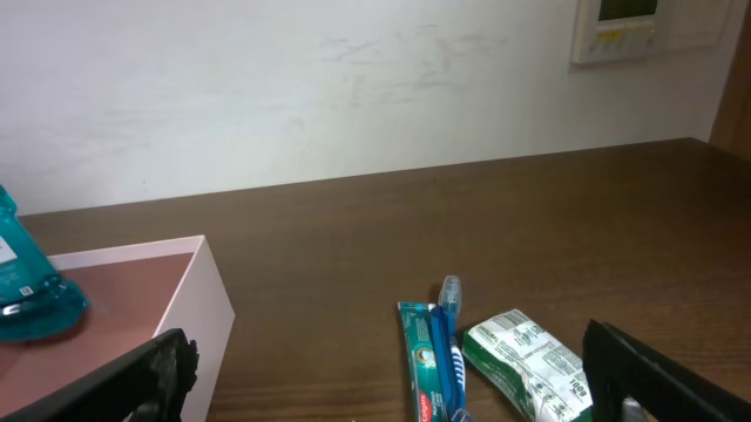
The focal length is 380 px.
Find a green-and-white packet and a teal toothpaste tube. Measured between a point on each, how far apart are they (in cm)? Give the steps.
Green-and-white packet: pixel (514, 352), depth ≈ 25.7 cm
Teal toothpaste tube: pixel (415, 311), depth ≈ 32.8 cm
Gap in the image plane ≈ 6.0 cm
Depth gap = 32.8 - 25.7 = 7.1 cm
Straight-line distance = sqrt(gap in the image plane^2 + depth gap^2) = sqrt(6.0^2 + 7.1^2) = 9.3 cm
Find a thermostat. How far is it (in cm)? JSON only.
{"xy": [622, 25], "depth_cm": 53.2}
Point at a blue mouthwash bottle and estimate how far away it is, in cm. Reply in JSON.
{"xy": [42, 303], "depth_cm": 29.6}
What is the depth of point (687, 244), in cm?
38.9
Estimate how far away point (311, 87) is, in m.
0.56
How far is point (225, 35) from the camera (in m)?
0.52
